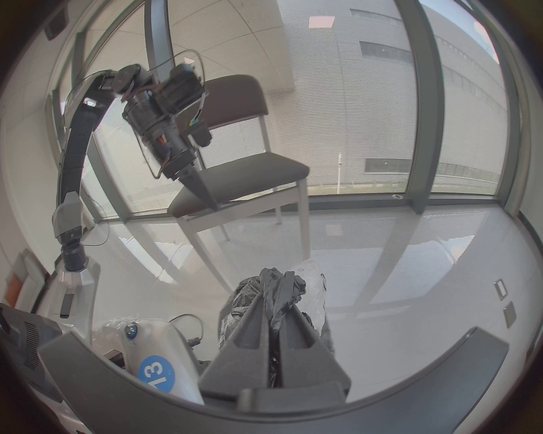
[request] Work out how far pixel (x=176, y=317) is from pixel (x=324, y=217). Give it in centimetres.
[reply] The distance is about 93.5 cm.
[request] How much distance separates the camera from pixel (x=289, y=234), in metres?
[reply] It's 0.814 m away.
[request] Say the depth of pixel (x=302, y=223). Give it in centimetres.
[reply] That's 45.7 cm.
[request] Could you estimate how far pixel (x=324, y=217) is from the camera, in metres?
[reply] It's roughly 0.868 m from the lens.
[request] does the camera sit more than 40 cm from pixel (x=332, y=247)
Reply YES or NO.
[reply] YES
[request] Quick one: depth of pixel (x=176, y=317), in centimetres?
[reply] I'd estimate 48.6 cm.
